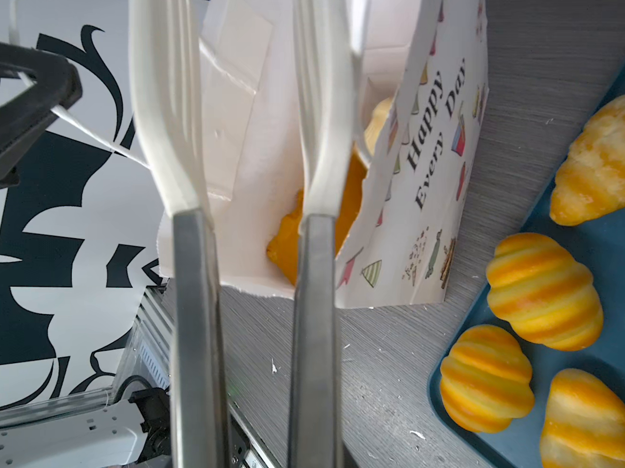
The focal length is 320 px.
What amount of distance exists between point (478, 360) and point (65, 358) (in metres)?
0.757

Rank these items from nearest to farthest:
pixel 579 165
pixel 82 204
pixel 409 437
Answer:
1. pixel 579 165
2. pixel 409 437
3. pixel 82 204

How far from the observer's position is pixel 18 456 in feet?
0.889

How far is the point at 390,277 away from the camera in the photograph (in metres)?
0.213

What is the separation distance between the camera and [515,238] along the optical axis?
31.2 cm

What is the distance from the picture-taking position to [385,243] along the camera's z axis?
190mm

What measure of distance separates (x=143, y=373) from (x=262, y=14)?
70.0cm

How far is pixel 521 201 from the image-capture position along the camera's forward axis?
34.2 centimetres

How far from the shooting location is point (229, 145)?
0.772 ft

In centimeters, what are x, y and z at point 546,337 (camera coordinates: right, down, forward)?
(18.2, 7.8, 28.3)

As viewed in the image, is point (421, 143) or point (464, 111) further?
point (464, 111)

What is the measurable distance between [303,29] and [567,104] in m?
0.349

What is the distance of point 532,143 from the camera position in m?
0.345

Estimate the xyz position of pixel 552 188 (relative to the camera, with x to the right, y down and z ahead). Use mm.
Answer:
(212, -37, 329)

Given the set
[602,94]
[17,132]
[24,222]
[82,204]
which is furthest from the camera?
[82,204]

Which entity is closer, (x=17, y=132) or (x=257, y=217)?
(x=17, y=132)

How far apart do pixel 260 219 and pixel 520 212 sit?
0.249 metres

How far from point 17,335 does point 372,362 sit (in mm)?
642

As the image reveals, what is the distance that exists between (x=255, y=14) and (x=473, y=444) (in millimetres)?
391

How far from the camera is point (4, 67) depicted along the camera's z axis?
0.140m

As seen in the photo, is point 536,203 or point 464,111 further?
point 536,203

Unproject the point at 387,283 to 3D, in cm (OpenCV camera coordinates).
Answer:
(4.5, 3.0, 21.0)

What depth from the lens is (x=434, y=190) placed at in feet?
0.799
